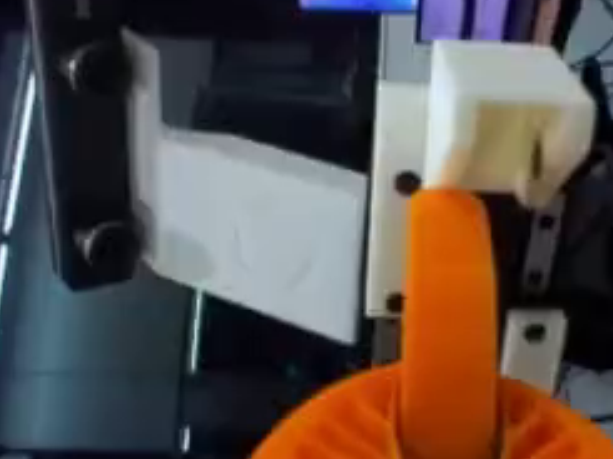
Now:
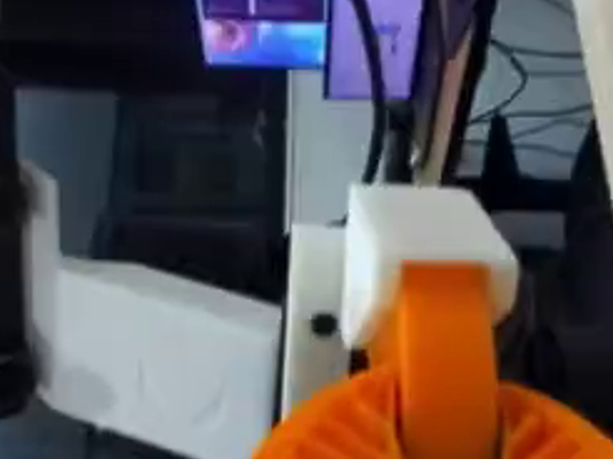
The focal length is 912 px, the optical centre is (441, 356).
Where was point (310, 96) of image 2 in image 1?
[401, 40]
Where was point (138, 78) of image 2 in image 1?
[234, 23]
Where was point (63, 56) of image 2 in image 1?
[163, 1]
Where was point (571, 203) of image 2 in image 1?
out of view
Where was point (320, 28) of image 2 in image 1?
out of view
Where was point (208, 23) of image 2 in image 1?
out of view
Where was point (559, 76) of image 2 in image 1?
out of view
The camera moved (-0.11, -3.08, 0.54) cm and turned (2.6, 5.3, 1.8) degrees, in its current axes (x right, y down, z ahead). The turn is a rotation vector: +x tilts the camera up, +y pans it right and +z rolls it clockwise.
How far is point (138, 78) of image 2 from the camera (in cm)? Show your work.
Match in image 1: (234, 23)
Lens distortion: small
Without the rotation = (234, 23) rotated by (-2.6, -5.3, -1.8) degrees = (137, 69)
Disparity in y = 69 - 78 = -9 px, too small to triangulate
Depth ~ 286.4 cm
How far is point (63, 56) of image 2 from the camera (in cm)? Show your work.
Match in image 1: (163, 1)
Lens distortion: small
Without the rotation = (163, 1) rotated by (-2.6, -5.3, -1.8) degrees = (63, 47)
Disparity in y = 47 - 56 = -9 px, too small to triangulate
Depth ~ 281.5 cm
